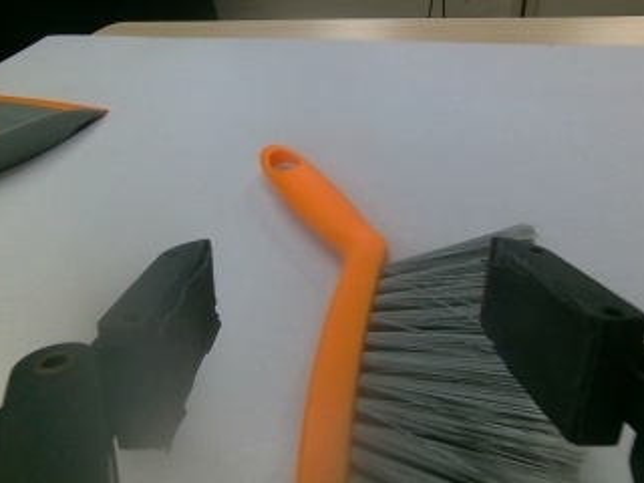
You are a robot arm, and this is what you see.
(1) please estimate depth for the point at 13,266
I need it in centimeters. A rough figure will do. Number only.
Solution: 24
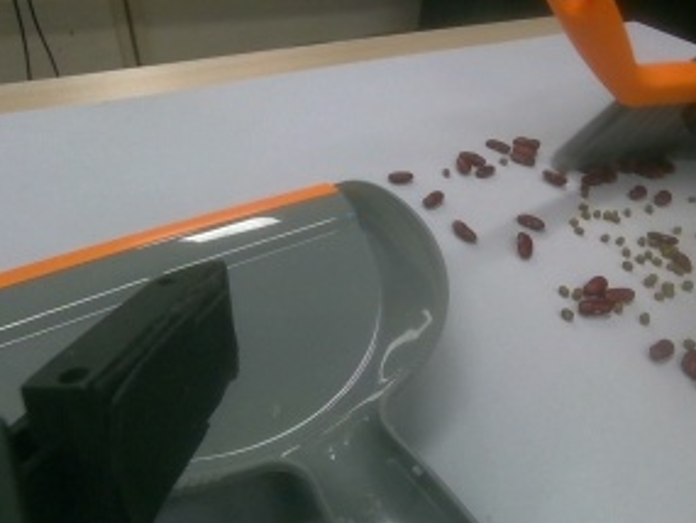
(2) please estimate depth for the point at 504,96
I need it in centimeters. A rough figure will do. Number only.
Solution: 40
